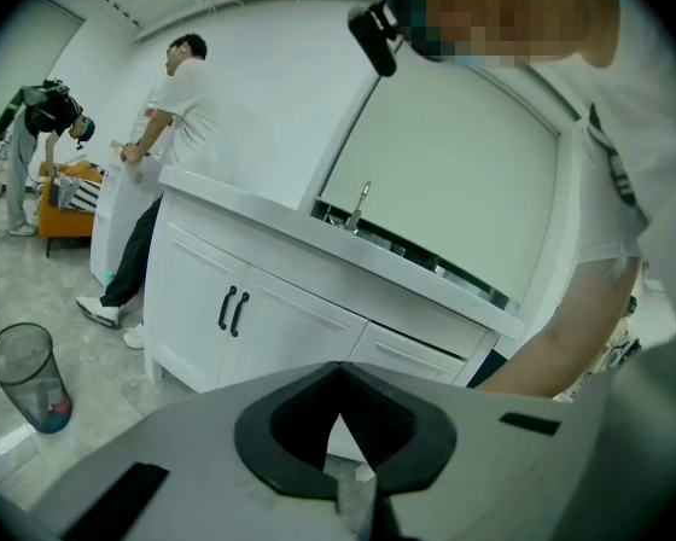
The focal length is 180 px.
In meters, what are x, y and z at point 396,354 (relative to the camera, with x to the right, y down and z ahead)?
(0.137, 0.194, 0.389)

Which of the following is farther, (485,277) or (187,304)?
(485,277)

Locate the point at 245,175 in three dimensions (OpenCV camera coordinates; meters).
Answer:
(-0.445, -0.464, 0.772)

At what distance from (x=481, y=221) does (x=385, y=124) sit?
2.584ft

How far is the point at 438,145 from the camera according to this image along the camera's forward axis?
0.867 m

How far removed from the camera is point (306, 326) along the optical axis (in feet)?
1.284

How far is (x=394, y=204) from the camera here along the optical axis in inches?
36.81

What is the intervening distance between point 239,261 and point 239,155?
0.724m

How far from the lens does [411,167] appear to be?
90.1 centimetres

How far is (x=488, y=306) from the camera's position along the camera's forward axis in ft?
1.041

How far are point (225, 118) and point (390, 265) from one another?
114.1 cm

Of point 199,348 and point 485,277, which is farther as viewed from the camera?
point 485,277

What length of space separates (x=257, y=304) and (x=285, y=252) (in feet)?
0.457

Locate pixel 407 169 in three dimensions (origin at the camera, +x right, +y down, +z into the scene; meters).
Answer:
(0.384, -0.558, 0.905)

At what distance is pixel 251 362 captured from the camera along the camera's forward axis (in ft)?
1.355

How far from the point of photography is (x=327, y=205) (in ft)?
3.275

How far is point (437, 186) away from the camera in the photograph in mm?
899

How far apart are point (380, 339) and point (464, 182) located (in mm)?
1041

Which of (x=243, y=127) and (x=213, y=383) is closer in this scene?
(x=213, y=383)

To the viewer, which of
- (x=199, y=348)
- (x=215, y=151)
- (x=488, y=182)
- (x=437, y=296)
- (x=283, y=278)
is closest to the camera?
(x=437, y=296)

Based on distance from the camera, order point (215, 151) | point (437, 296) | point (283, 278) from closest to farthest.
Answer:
1. point (437, 296)
2. point (283, 278)
3. point (215, 151)

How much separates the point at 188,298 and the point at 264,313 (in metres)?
0.233

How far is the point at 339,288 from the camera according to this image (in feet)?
1.227
